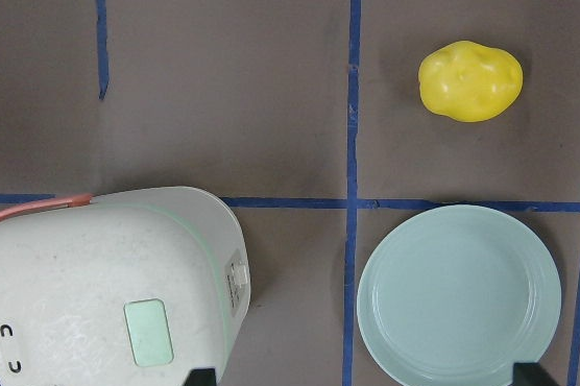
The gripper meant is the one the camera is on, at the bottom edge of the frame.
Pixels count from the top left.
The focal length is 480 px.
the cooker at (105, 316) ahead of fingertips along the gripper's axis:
15.0 centimetres
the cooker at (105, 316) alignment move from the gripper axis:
left 15.5 centimetres, then down 3.1 centimetres
